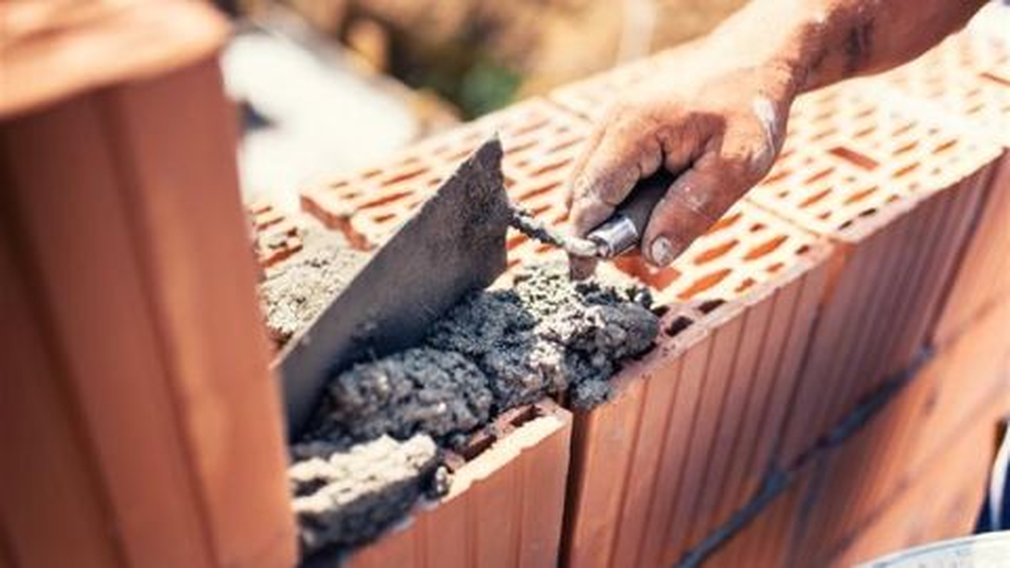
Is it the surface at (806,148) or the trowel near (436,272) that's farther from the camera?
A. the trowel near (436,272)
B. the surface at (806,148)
B. the surface at (806,148)
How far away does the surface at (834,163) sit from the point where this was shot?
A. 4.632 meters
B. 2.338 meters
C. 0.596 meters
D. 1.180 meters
D. 1.180 meters
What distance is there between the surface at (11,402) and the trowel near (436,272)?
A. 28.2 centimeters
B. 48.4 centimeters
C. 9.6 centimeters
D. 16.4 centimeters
A. 28.2 centimeters
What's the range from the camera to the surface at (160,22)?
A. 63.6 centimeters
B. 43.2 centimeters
A. 63.6 centimeters
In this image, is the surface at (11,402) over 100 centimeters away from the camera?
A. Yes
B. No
B. No
